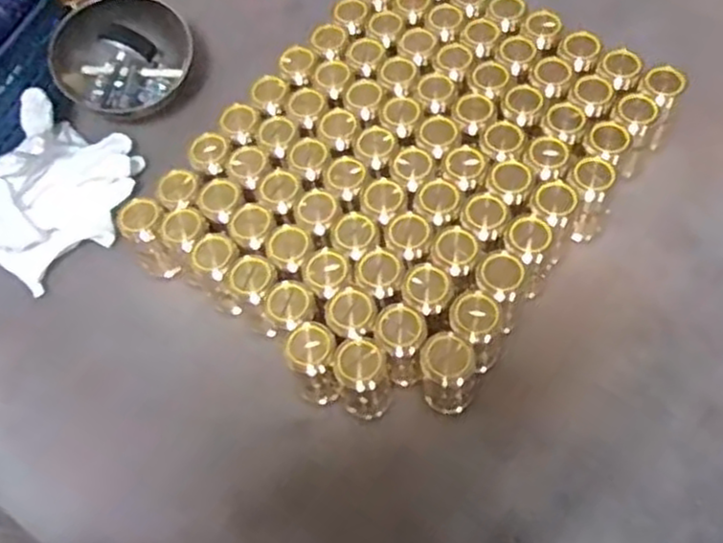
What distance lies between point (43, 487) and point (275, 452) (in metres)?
0.15

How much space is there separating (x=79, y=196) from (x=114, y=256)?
53 mm

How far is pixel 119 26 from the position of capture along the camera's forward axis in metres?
0.61

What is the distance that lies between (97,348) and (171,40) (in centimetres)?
27.1

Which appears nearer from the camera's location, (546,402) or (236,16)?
(546,402)

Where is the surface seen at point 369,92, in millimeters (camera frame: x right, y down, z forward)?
(5, -130, 530)

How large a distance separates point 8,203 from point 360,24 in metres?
0.30

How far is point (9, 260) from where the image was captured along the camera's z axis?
0.54m

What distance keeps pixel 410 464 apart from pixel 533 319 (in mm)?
125

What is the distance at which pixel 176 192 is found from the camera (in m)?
0.51

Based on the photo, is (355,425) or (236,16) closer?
(355,425)

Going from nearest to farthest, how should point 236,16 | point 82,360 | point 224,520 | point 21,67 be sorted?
point 224,520 → point 82,360 → point 21,67 → point 236,16

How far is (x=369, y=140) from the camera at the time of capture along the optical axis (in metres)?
0.51

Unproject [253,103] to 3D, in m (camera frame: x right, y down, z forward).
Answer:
(-0.080, -0.124, 0.541)

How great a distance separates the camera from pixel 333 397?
1.604 ft

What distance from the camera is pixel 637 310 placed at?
48.9 centimetres

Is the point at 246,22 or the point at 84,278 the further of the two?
the point at 246,22

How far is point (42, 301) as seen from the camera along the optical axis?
53.7 centimetres

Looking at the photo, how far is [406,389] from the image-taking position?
0.48 metres

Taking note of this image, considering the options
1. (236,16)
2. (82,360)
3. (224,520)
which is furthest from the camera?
(236,16)

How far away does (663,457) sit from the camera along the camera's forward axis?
1.441 ft

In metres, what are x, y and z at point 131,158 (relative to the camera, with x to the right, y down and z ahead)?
(-0.181, -0.089, 0.578)

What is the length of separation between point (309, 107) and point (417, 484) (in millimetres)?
267
